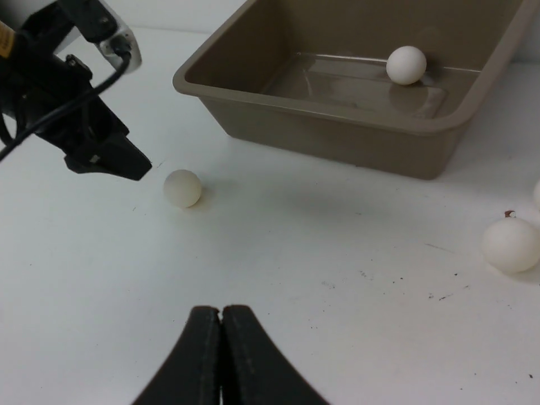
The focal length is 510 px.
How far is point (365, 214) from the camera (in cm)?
46.0
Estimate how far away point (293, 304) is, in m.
0.422
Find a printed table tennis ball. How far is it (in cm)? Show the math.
Location: (406, 63)
Endpoints: (386, 65), (426, 65)
Apparent size = 426 − 386 = 40 px
Real size ≈ 4.0 cm
Depth = focal length × real size ÷ apparent size = 510 × 4.0 ÷ 40 = 51.0 cm
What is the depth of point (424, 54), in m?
0.559
